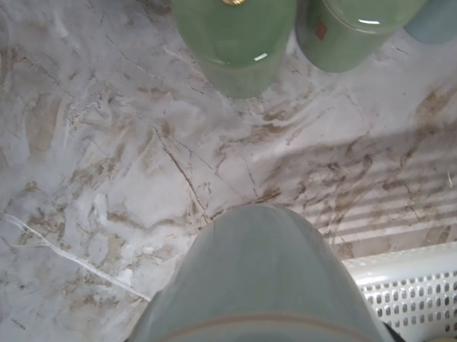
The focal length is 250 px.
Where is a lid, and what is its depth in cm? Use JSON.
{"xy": [231, 35], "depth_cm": 15.1}
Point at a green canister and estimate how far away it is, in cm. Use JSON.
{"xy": [363, 3], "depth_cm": 15.2}
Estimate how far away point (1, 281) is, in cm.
26.5
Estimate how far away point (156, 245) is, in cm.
26.1
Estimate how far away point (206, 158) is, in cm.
25.0
